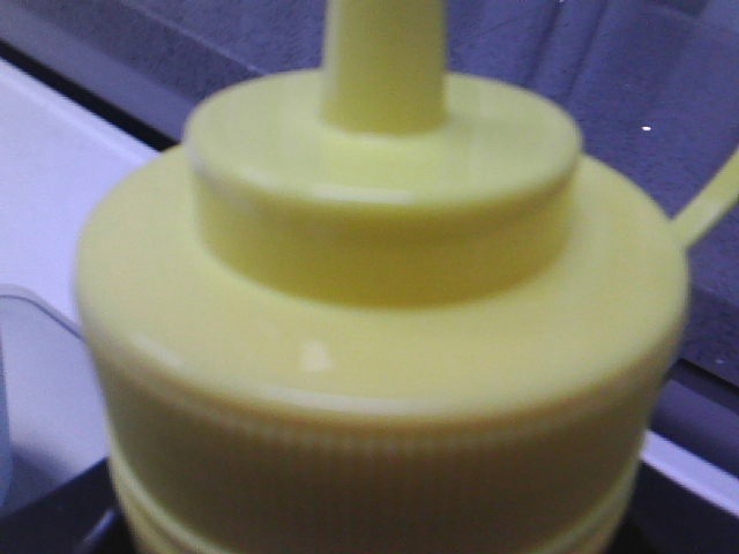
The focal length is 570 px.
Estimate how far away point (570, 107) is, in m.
0.39
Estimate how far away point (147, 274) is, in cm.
6.2
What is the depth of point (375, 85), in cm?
6.4
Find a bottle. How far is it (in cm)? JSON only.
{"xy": [383, 317], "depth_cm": 5.7}
